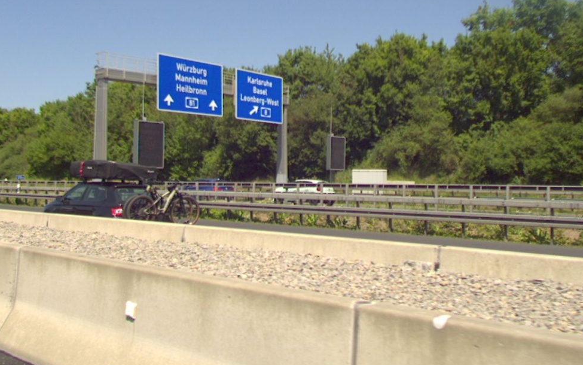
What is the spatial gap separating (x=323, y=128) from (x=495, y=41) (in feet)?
49.6

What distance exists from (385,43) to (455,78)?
8.22m

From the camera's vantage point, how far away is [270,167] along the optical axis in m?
53.2

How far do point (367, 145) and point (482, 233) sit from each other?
31.3 meters

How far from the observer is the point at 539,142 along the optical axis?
37724 millimetres

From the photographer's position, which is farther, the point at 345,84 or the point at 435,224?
the point at 345,84

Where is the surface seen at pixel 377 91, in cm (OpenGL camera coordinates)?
(707, 732, -4917)

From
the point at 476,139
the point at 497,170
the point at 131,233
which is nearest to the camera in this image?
the point at 131,233

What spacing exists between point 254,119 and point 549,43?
23.6m

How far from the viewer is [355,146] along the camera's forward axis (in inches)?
1956

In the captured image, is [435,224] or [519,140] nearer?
[435,224]

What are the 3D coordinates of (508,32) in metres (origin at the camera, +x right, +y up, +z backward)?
(14.90, 10.02, -41.11)

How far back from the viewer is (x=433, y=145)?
43210mm

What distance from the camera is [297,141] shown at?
49.1 metres

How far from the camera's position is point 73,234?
8.45 m

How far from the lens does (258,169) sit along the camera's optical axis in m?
56.1

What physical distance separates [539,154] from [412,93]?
457 inches

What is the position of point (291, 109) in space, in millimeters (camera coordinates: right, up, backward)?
(-48, 6200, -51821)

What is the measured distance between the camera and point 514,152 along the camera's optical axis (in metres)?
38.5

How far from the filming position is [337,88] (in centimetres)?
5018

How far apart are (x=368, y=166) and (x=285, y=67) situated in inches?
502

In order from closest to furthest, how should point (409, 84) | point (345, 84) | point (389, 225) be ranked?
point (389, 225), point (409, 84), point (345, 84)

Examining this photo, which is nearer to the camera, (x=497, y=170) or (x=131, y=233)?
(x=131, y=233)
